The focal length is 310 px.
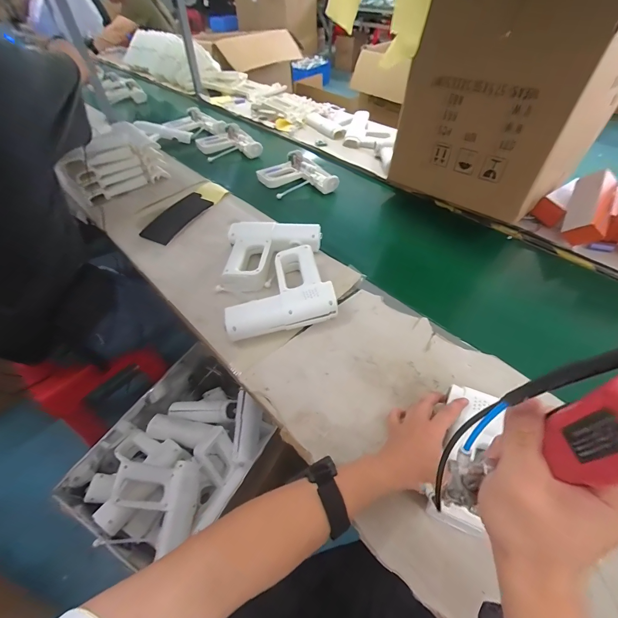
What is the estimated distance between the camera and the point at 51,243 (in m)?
0.793

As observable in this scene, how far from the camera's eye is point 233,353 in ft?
1.925

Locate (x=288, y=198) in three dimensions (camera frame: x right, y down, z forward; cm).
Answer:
(-6.5, -34.5, 95.5)

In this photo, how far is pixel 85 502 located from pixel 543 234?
4.305 feet

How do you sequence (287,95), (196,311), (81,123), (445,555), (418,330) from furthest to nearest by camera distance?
(287,95) → (81,123) → (196,311) → (418,330) → (445,555)

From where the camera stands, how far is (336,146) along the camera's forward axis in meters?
1.133

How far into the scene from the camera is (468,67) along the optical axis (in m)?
0.639

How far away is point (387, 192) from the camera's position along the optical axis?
975mm

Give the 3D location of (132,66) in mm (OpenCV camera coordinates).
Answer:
(-1180, -1624, 2050)

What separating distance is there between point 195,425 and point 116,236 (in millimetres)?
555

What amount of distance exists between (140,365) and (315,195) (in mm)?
1077

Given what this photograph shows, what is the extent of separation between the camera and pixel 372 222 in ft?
3.349

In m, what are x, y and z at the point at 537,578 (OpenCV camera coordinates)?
(0.134, 0.158, 0.179)

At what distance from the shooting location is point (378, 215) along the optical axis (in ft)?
3.298

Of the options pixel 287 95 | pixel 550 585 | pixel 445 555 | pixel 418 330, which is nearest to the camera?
pixel 550 585

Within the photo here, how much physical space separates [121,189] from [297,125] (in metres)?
0.727

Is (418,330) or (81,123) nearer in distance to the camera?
(418,330)

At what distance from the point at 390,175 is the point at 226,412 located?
2.700 feet

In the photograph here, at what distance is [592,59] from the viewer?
0.524 m

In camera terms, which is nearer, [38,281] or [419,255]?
[38,281]

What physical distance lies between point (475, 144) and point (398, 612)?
909 mm

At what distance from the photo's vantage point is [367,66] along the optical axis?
164.4cm

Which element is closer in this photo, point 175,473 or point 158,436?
point 175,473
